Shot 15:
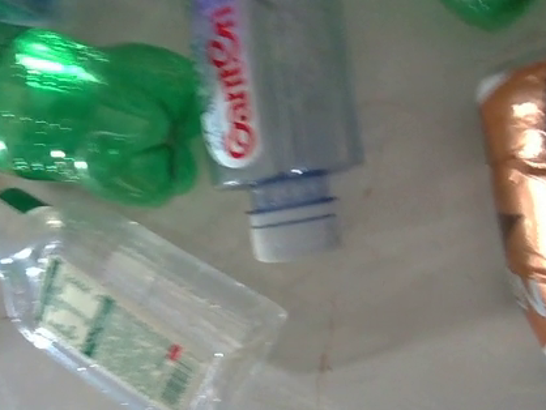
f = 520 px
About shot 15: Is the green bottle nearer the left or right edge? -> left
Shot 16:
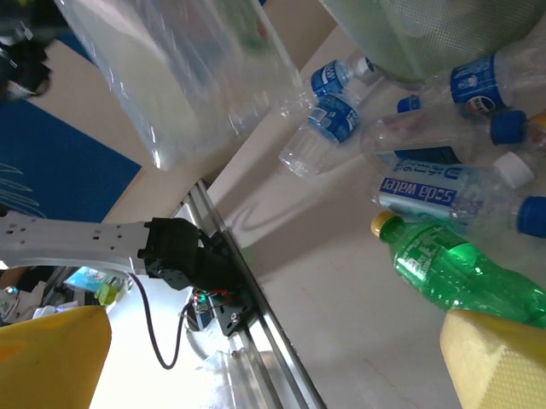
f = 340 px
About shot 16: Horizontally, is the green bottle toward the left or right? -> right
